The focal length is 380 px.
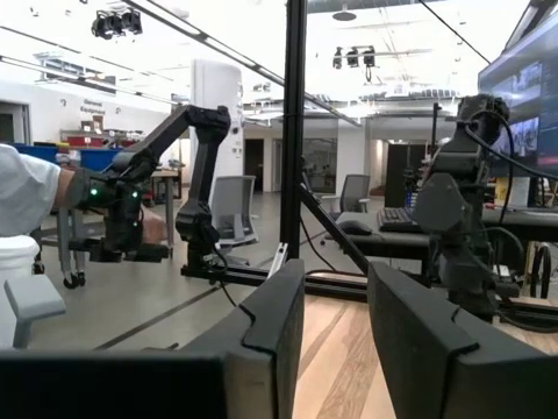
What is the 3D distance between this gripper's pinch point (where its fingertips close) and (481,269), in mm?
446

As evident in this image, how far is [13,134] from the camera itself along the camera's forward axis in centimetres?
496.0

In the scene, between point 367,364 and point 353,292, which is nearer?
point 367,364

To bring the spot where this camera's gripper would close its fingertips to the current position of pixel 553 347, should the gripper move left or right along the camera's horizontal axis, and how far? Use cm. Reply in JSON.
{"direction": "right", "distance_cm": 42.2}

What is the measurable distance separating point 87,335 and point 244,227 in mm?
1549

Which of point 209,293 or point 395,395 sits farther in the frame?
point 209,293

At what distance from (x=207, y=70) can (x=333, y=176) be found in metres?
2.265

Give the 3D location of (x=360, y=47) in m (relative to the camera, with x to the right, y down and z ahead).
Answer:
(1.053, -2.074, 4.793)

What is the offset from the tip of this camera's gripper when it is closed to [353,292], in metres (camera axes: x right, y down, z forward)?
(0.142, 0.156, 0.684)

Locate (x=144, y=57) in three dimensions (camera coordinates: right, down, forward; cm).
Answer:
(-163.1, -185.2, 472.1)

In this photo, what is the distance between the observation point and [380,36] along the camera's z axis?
4656 millimetres

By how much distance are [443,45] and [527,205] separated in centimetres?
420.5

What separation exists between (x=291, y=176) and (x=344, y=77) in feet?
15.043

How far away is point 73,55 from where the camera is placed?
4.851 m

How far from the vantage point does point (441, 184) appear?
0.471m

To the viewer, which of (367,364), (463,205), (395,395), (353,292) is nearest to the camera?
(395,395)

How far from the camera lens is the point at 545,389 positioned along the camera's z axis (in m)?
0.037

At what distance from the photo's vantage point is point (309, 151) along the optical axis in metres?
5.151

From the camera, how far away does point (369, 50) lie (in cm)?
477.6

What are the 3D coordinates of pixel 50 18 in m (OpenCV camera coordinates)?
(-2.592, -2.177, 4.453)

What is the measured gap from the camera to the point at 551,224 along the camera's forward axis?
0.986 meters

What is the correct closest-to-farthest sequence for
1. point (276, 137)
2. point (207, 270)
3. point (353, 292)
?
point (353, 292), point (207, 270), point (276, 137)

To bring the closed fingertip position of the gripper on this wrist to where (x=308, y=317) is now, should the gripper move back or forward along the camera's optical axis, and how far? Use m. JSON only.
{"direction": "forward", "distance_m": 0.593}

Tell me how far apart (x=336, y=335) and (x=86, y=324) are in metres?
2.537

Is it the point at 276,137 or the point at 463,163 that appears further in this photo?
the point at 276,137

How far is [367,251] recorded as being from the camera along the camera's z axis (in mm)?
1107

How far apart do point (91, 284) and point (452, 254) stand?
357.5 centimetres
